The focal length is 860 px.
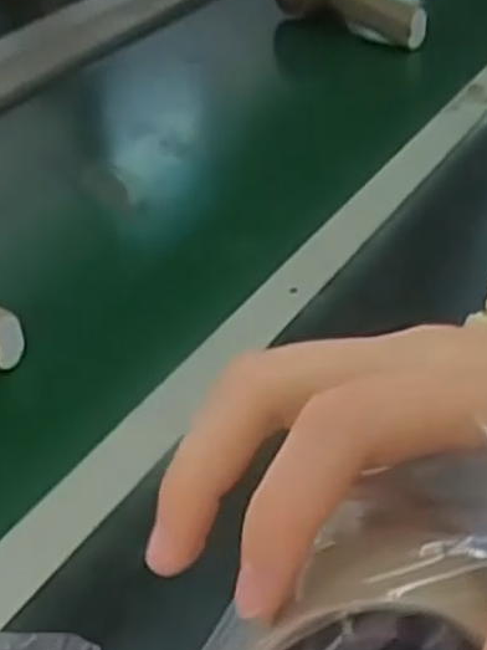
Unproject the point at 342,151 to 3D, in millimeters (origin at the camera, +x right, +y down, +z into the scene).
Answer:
(115, -194, 1031)

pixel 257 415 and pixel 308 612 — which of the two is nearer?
pixel 308 612

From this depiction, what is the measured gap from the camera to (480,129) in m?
0.663

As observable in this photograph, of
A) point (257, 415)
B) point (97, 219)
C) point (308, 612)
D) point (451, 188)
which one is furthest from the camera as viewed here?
point (97, 219)

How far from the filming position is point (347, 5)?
85.9 cm

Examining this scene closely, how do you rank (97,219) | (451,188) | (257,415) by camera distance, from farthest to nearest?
(97,219) > (451,188) > (257,415)

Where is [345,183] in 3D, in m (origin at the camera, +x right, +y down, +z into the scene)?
(0.123, -0.162, 1.055)

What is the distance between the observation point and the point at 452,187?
0.601 meters

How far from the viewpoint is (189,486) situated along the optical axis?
18.6 cm

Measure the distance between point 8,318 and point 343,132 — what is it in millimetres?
620

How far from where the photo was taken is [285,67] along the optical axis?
913 millimetres

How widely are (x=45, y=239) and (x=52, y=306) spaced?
46 millimetres

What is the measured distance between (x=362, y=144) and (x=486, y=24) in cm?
19.7

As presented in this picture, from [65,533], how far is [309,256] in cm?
24.6

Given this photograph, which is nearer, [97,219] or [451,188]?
[451,188]

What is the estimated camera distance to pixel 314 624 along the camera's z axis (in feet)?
0.507

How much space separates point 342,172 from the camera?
1055 millimetres

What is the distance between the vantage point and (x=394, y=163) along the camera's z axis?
2.065 feet

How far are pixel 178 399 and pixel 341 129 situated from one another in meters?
0.635

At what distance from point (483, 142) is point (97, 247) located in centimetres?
29.2

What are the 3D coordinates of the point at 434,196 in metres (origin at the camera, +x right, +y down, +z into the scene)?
(0.128, -0.083, 0.589)

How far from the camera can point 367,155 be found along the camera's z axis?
1.057 metres
